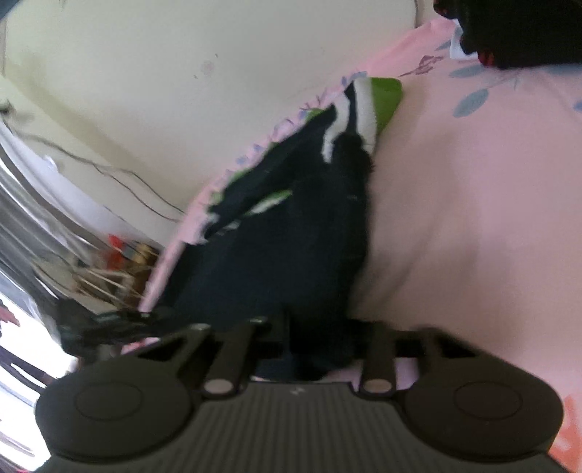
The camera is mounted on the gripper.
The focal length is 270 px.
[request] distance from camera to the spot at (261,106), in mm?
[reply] Maybe 526 millimeters.
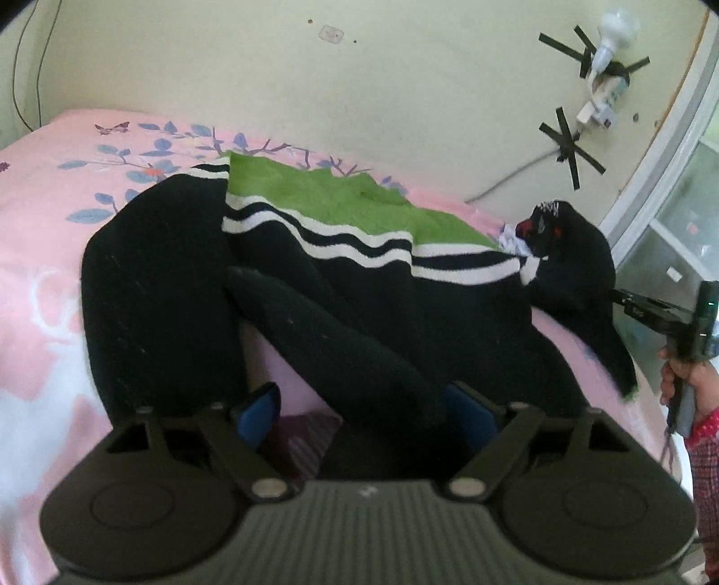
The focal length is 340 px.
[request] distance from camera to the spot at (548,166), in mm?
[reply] Maybe 582 millimeters.
